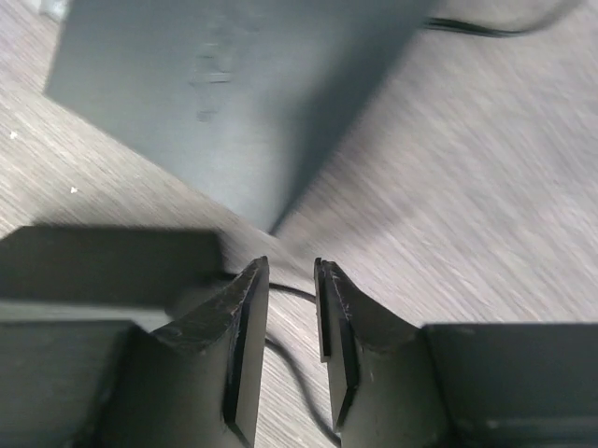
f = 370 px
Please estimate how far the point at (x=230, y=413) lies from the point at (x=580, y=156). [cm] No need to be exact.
approx. 16 centimeters
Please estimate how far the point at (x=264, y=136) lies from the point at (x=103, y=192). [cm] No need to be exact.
approx. 10 centimeters
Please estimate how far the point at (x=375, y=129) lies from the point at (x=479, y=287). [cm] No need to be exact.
approx. 9 centimeters
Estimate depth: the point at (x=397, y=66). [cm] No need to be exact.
approx. 14 centimeters
